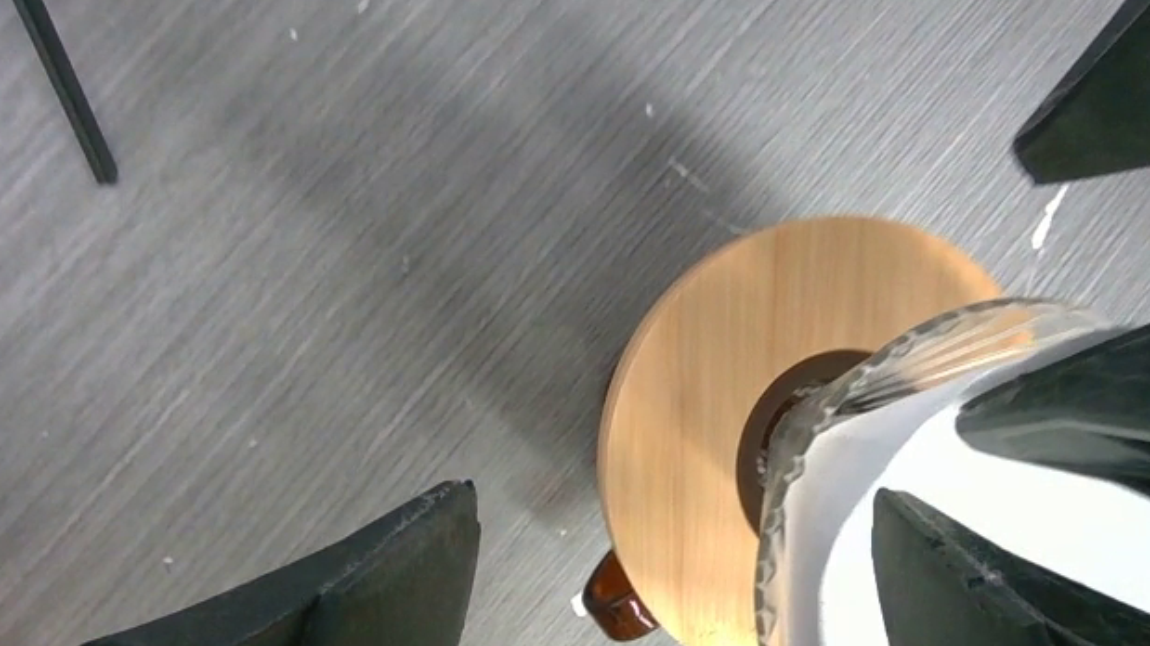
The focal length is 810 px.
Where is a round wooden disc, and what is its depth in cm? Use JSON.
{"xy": [716, 418], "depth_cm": 18.8}
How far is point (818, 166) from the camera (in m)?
0.285
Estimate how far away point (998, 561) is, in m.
0.103
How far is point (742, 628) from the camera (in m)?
0.198
